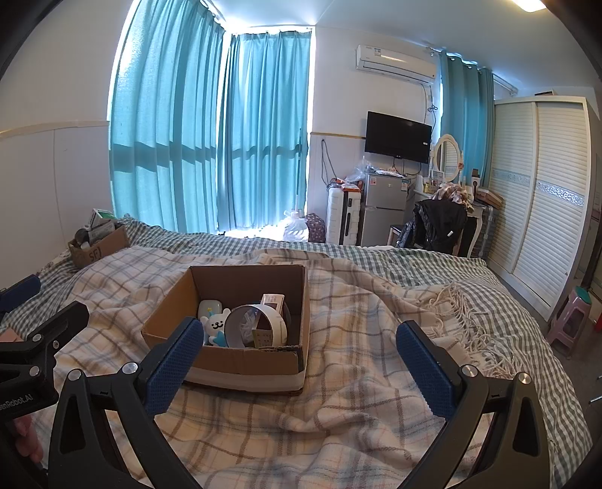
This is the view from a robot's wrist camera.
<question>Let me know whether the surface at [272, 351] is farther from the camera than 40 cm. Return JSON.</question>
<answer>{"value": false}</answer>
<question>Locate a checked sheet and estimate the distance from the camera (cm). Return JSON.</question>
<answer>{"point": [432, 263], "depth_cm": 61}</answer>
<question>What's the straight distance from the plaid blanket at [358, 394] over to the surface at [181, 271]? I need it in cm. No need to be exact. Return JSON.</question>
<answer>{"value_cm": 46}</answer>
<question>What distance separates the small carton at [272, 301] from the camera? I need it in cm. No need to be exact. Return JSON.</question>
<answer>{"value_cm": 31}</answer>
